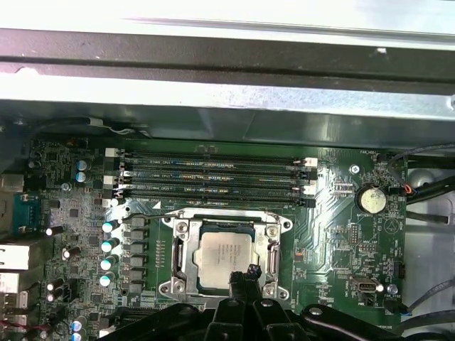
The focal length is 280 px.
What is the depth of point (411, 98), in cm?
7.5
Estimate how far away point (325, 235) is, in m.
0.23
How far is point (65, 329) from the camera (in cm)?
22.3
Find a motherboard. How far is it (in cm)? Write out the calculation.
Position in the image: (151, 222)
Endpoints: (51, 238), (404, 241)
Size in the image = sqrt((404 - 51)^2 + (241 - 238)^2) = 353 px
Real size ≈ 28.6 cm
Depth = focal length * real size / size in the image = 280 * 28.6 / 353 = 22.7 cm
